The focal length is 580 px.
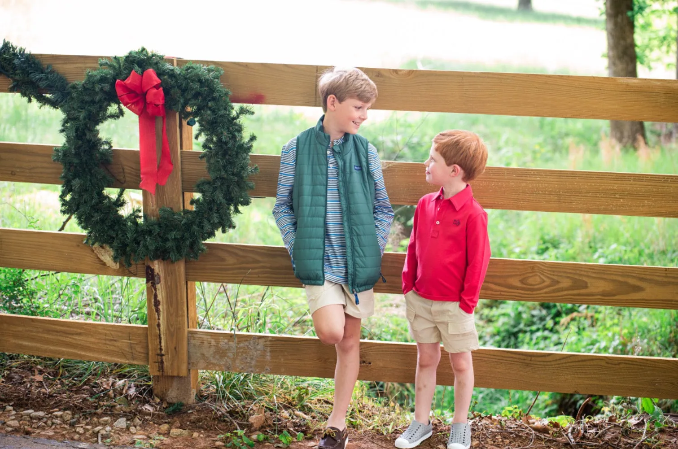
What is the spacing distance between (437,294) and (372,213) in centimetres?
50

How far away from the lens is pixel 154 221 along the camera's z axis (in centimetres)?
301

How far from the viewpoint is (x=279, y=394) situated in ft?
11.2

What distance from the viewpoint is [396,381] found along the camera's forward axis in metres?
3.24

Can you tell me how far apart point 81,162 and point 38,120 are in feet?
15.1

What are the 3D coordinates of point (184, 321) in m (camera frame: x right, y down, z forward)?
(-0.86, 0.54, 3.21)

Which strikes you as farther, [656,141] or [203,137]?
[656,141]

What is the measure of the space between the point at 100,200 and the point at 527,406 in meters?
3.79

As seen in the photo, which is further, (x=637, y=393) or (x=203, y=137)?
(x=203, y=137)

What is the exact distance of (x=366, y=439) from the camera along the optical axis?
3096 mm

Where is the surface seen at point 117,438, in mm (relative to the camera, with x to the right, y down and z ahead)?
(-1161, 1121, 3021)

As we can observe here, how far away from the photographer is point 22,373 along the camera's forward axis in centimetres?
356

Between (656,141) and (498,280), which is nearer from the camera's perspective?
(498,280)

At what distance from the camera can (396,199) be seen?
10.1 ft

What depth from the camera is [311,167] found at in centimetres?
275

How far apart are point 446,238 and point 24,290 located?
8.93 feet

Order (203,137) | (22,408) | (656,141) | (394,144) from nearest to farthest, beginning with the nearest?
(22,408) → (203,137) → (394,144) → (656,141)

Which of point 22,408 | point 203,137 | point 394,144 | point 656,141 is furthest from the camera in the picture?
point 656,141

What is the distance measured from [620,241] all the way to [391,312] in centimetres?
276

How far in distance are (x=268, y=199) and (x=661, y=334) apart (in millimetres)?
4898

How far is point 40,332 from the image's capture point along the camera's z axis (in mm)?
3385

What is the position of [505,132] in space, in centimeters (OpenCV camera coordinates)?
(305, -168, 1059)

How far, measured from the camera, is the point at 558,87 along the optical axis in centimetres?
291
